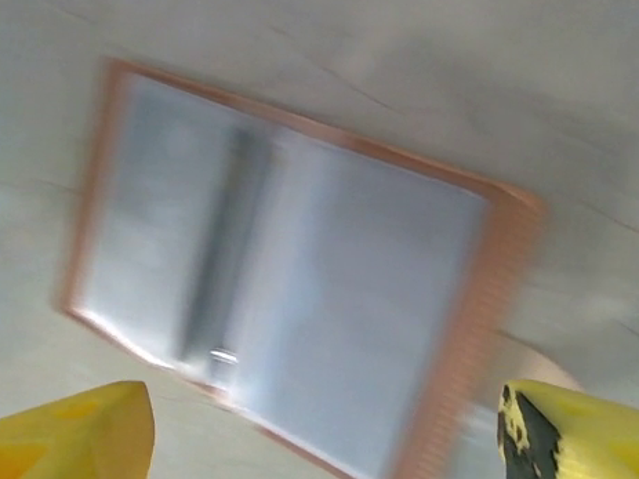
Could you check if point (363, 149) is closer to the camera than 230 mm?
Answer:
yes
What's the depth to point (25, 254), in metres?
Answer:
approximately 0.235 m
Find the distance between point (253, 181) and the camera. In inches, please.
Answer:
approximately 7.2 in
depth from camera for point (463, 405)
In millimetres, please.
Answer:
approximately 164 mm
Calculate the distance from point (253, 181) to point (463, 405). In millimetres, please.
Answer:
approximately 97 mm
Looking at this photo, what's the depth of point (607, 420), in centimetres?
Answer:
approximately 7.6 cm
